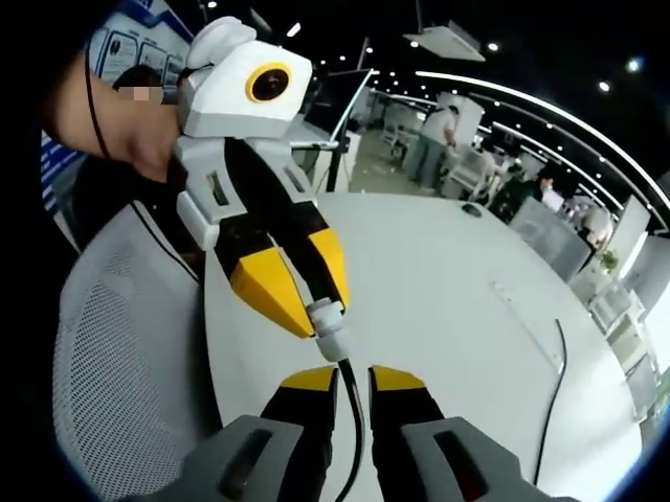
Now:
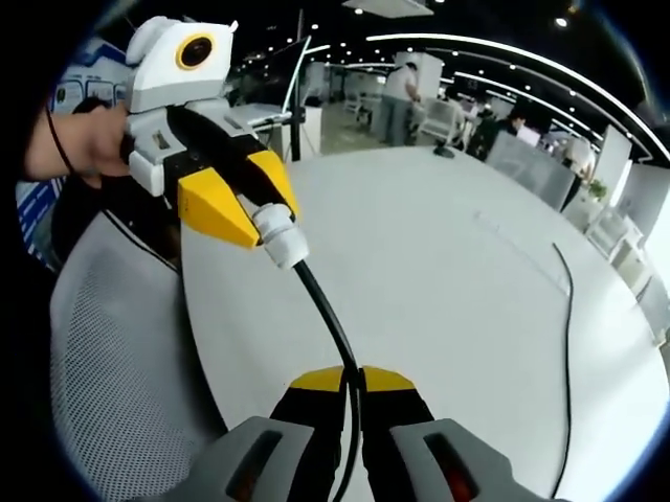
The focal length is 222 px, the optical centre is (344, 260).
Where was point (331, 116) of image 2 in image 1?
[367, 144]
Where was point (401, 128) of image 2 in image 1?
[432, 170]
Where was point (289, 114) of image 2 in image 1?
[336, 144]
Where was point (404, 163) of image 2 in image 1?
[433, 216]
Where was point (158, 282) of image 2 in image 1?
[178, 287]
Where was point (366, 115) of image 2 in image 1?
[401, 150]
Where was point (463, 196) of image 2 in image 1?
[482, 260]
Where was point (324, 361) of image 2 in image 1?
hidden
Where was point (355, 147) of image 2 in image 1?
[385, 181]
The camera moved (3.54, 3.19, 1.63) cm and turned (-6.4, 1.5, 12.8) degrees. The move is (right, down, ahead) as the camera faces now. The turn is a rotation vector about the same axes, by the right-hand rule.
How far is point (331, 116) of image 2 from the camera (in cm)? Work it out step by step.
Match in image 1: (367, 144)
Lens distortion: too large to triangulate
Depth by eye ~ 410.6 cm
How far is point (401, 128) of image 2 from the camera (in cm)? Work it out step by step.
Match in image 1: (432, 170)
Lens distortion: too large to triangulate
Depth by eye ~ 294.5 cm
